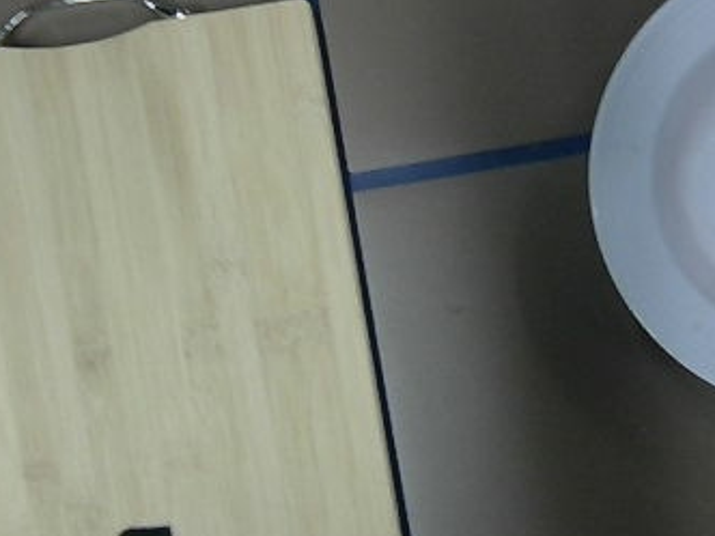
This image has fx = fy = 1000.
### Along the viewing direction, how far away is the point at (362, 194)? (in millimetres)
The distance between the lens and the point at (362, 194) is 513 millimetres.

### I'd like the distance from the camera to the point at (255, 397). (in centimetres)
The point at (255, 397) is at a depth of 52.3 centimetres.

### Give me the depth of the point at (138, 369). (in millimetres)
The point at (138, 369) is at a depth of 526 millimetres.

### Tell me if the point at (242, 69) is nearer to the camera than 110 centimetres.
Yes

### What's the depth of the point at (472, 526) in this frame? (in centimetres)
Looking through the camera, the point at (472, 526) is about 53.0 centimetres away.

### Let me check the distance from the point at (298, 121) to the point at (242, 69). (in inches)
The Euclidean distance from the point at (298, 121) to the point at (242, 69) measures 1.5 inches.

